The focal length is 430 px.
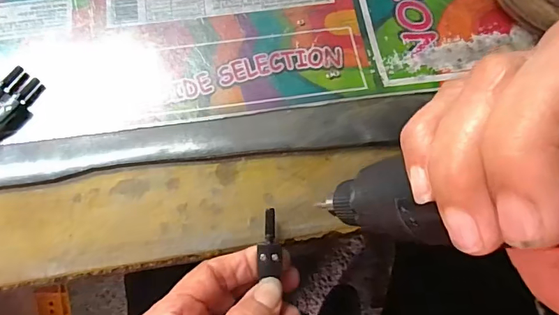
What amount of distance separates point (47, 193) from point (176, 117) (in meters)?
0.088

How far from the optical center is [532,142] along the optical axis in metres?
0.097

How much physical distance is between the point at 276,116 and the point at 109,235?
12.0 cm

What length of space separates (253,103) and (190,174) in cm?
5.9

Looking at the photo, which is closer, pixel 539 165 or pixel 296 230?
pixel 539 165

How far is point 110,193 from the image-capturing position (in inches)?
9.72

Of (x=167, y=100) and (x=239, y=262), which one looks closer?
(x=239, y=262)

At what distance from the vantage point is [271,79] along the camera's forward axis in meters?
0.275

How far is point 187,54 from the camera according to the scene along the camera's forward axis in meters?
0.278

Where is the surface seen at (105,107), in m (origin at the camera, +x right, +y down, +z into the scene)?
(-0.109, -0.031, 0.261)

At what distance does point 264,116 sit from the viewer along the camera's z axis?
26.5 cm

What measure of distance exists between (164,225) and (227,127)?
2.71 inches

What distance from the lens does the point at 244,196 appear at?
0.253 m

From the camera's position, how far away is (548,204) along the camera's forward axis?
9.7cm

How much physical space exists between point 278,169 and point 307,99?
0.160 feet

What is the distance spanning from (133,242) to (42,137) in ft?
0.288

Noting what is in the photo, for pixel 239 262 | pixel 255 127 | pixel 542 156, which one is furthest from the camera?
pixel 255 127

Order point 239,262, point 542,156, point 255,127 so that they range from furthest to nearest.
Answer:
point 255,127
point 239,262
point 542,156

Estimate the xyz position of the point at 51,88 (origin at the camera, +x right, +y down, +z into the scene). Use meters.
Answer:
(-0.148, -0.045, 0.266)

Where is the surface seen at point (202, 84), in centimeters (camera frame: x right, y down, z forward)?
(-4.9, -4.6, 27.0)

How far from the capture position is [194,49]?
0.915 feet

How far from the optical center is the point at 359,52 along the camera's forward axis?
0.287m

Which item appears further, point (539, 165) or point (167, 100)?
point (167, 100)
